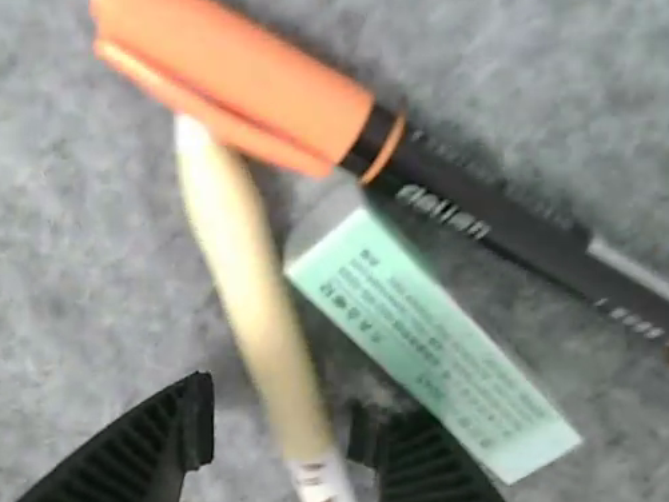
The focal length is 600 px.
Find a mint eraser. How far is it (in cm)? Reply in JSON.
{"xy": [427, 343], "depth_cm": 10.1}
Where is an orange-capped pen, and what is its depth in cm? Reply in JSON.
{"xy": [235, 75], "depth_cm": 8.6}
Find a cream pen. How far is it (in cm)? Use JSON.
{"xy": [250, 295], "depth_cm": 10.4}
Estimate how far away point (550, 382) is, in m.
0.120
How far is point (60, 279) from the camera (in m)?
0.116
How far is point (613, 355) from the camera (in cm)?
11.6
